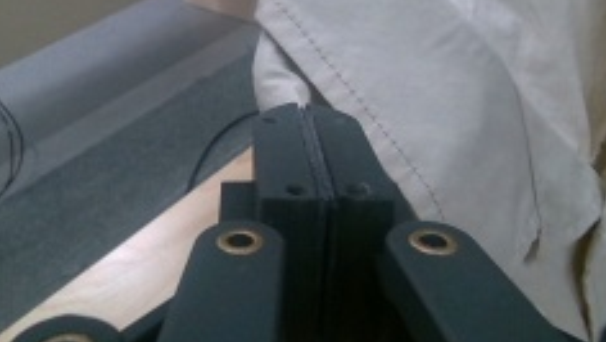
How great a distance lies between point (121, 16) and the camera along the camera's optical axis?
231.2cm

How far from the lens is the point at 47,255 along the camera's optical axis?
1.296m

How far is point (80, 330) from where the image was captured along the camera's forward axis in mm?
59

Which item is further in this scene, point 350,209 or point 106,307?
point 106,307

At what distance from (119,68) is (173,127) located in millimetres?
486

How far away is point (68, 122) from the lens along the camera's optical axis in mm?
1720

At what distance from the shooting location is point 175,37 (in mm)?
2086

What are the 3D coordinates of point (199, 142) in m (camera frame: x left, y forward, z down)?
(0.297, 1.562, -0.082)

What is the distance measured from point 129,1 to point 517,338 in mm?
1657

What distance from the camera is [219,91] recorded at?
1.763 meters

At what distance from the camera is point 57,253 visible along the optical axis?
130.2 centimetres

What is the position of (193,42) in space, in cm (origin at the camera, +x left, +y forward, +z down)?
(41.1, 203.2, -48.3)

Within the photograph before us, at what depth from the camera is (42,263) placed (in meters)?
1.279

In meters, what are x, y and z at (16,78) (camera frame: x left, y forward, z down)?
(1.077, 1.982, -0.346)

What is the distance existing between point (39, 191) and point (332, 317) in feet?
5.148

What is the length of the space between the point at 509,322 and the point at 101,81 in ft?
6.583

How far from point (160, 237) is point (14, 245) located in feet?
3.694

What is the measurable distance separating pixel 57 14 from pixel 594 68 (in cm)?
146.4

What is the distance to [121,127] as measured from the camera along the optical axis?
5.456 feet
